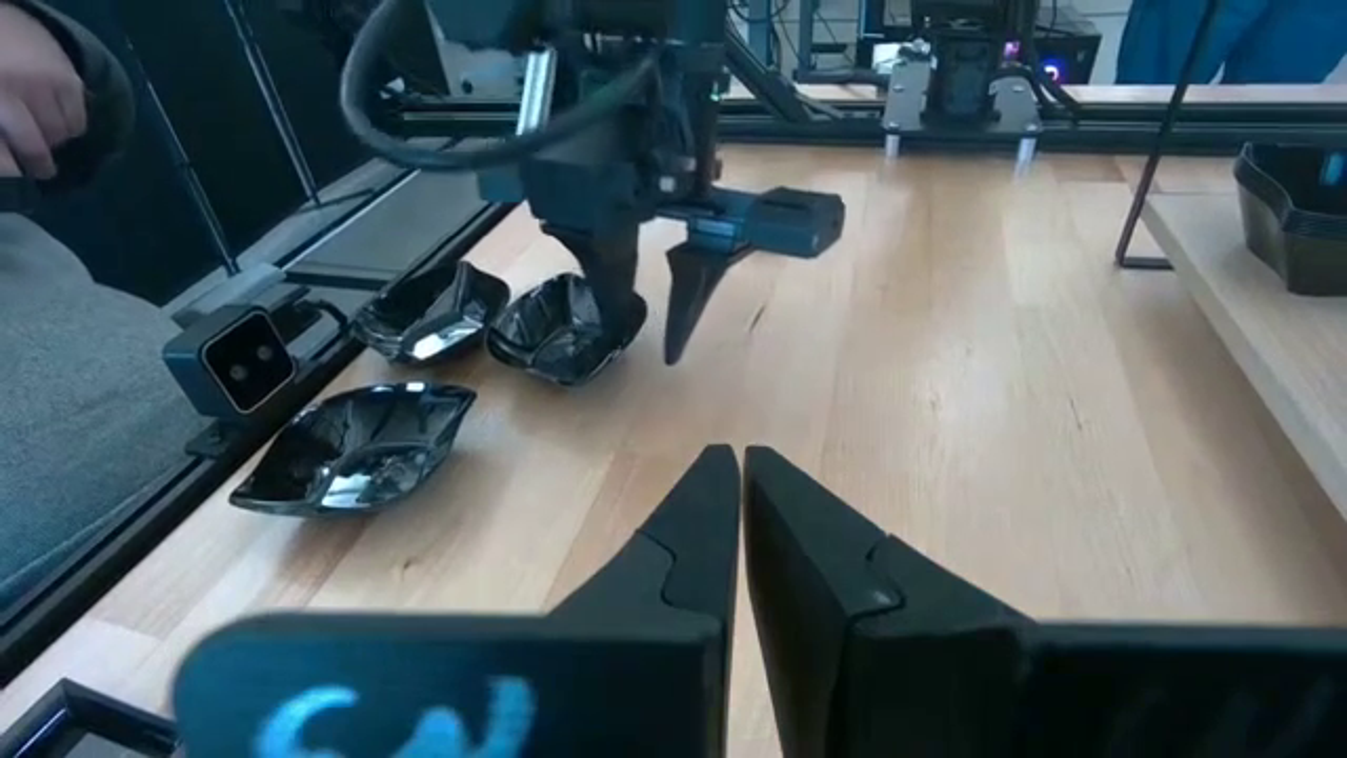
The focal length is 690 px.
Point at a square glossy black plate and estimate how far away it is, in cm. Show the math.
Position in the image: (550, 340)
Endpoints: (510, 305), (623, 349)
Apparent size = sqrt((623 - 510)^2 + (349 - 305)^2) = 121 px
True size ≈ 6.8 cm
Depth = focal length * true size / apparent size = 690 * 6.8 / 121 = 38.8 cm
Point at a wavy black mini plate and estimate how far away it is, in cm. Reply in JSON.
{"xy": [358, 451], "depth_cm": 31.6}
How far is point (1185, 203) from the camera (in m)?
0.386
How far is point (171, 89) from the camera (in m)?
2.102
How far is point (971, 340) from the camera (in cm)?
38.2
